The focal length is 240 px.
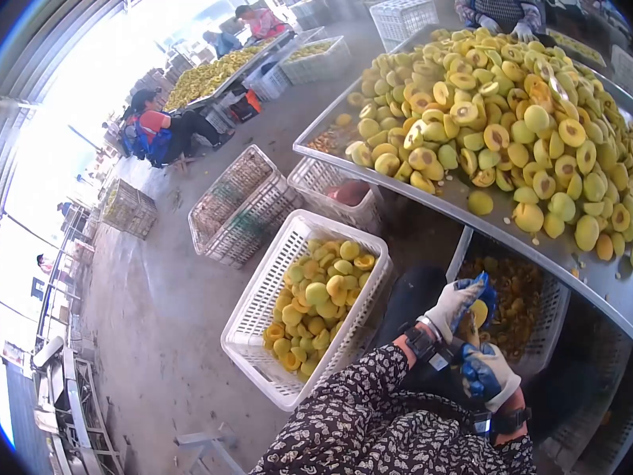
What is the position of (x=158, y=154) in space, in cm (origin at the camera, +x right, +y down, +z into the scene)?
(-132.4, -70.0, 164.2)

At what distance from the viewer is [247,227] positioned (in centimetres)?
110.8

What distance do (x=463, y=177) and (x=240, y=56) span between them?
6.940 ft

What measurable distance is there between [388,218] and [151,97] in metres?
1.947

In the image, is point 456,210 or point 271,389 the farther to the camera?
point 271,389

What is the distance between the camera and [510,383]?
0.222m

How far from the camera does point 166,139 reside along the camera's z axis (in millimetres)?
1596

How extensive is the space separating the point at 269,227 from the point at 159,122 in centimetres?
133.5

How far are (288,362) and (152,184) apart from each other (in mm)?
2955

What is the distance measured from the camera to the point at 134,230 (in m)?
1.926

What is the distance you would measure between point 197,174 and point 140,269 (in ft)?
3.570

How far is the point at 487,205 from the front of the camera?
0.428 metres

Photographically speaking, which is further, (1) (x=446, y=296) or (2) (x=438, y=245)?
(2) (x=438, y=245)

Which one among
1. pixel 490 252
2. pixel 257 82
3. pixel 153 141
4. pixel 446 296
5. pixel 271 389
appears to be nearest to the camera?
pixel 446 296

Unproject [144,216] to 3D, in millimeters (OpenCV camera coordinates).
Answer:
(-1684, -218, 1944)

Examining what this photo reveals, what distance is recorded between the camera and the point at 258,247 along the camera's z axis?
1236 millimetres

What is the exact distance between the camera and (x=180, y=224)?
1.867 m

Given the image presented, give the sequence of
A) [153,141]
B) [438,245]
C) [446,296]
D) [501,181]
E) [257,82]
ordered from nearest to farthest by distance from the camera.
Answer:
[446,296] → [501,181] → [438,245] → [153,141] → [257,82]

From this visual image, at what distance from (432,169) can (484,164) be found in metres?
0.124

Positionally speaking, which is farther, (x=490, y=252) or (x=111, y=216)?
(x=111, y=216)

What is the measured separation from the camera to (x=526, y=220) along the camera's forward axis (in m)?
0.359

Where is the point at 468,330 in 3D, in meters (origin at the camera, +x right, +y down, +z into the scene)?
(0.253, 0.154, 0.329)

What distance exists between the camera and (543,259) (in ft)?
0.965
